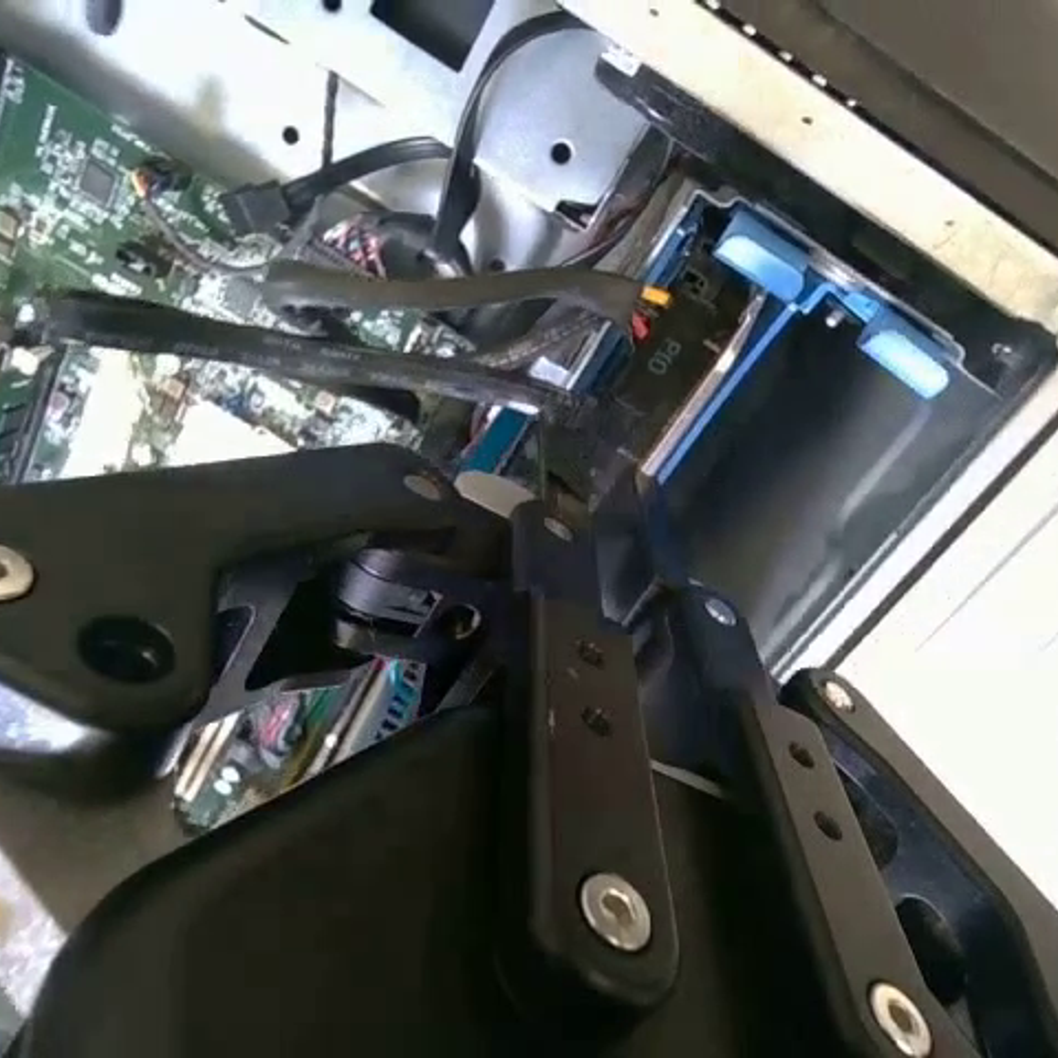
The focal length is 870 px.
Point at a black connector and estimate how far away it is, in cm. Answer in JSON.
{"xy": [256, 208], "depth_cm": 26.5}
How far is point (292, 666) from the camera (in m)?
0.098
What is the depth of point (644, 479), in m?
0.152
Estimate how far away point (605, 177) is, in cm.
20.5
